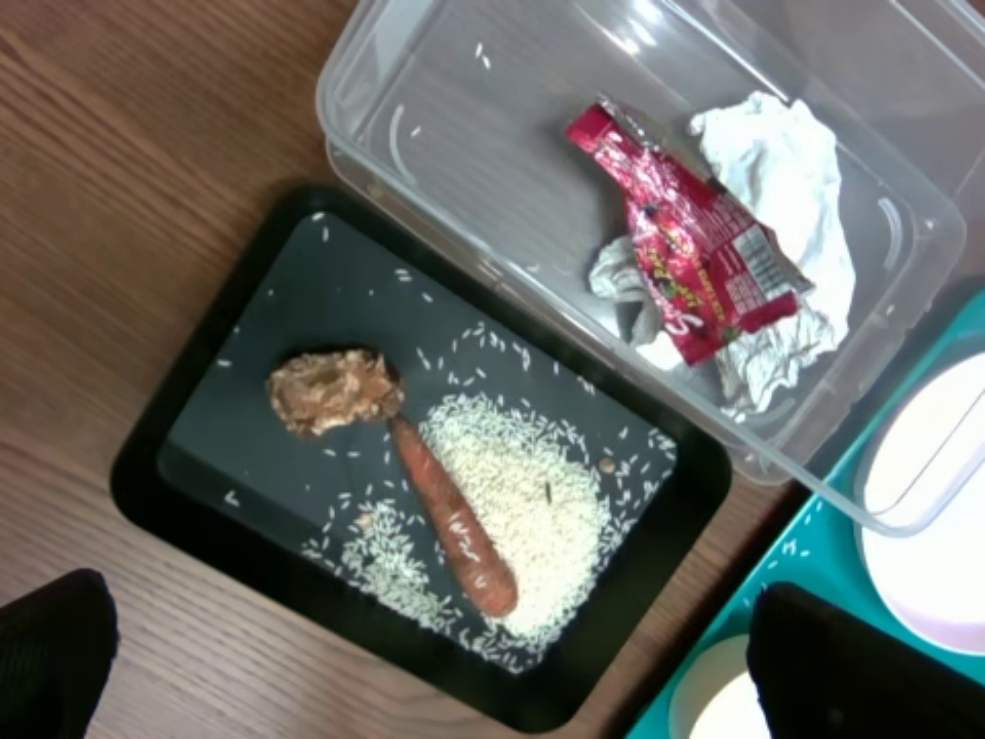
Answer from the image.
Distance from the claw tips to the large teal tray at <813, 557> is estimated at 38.8 centimeters.
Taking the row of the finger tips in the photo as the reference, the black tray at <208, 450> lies above it.
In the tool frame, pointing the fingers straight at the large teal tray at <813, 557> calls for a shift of 22.7 centimeters right and 20.4 centimeters down.
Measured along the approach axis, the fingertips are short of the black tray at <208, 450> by 22.7 centimeters.
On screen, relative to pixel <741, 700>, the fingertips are higher.
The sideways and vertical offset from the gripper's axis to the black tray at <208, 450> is 12.1 centimeters left and 12.0 centimeters down.
